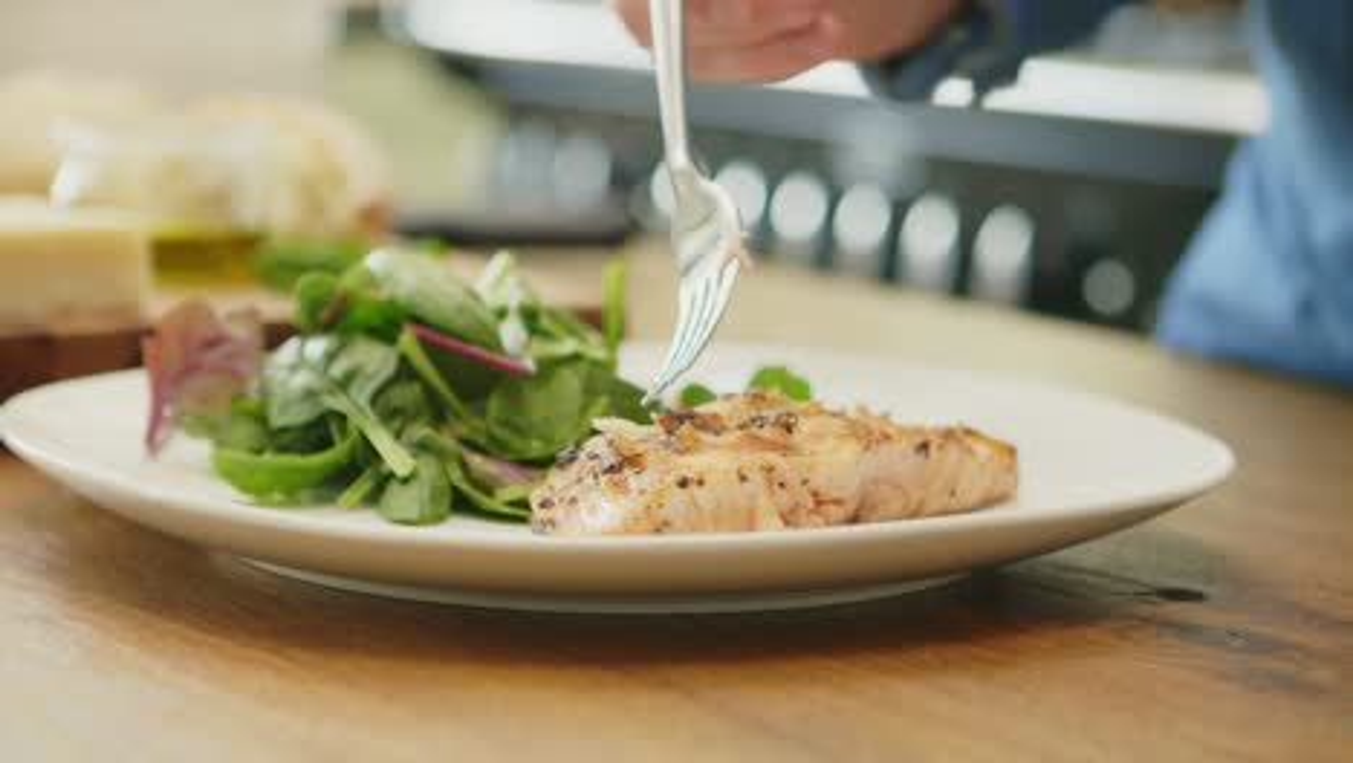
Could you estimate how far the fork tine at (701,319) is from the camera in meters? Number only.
0.792
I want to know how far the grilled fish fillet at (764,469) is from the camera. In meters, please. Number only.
0.740
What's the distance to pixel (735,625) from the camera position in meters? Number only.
0.737
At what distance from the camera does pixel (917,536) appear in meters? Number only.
0.708
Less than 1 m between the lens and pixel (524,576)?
yep
